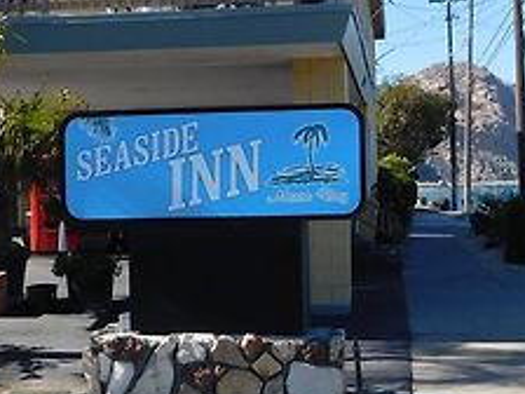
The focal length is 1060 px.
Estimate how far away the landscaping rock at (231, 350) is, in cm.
787.7
